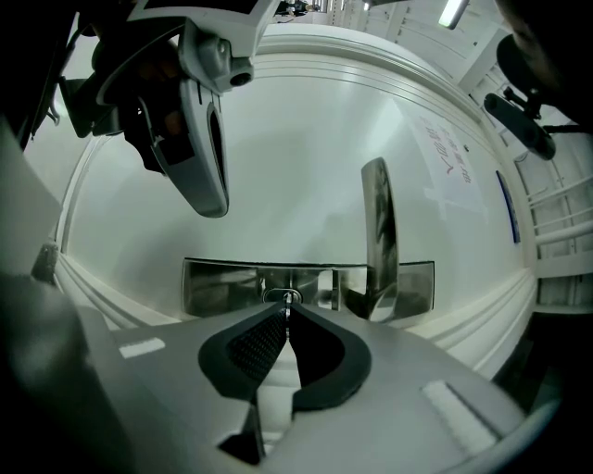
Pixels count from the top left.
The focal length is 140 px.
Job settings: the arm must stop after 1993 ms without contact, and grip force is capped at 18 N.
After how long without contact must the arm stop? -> The arm must stop after 1993 ms without contact.
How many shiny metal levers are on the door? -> There is one shiny metal lever.
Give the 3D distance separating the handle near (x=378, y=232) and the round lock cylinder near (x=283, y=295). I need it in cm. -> 10.3
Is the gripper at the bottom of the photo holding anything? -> No, nothing can be seen held between its black fingertips.
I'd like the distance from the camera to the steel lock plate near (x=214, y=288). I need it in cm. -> 13.7
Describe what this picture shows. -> A wide-angle view from a gripper shows a pale door with a shiny metal lever and plate, a sheet with red writing, and another robotic gripper at the upper left.
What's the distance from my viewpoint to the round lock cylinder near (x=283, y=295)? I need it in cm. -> 13.2
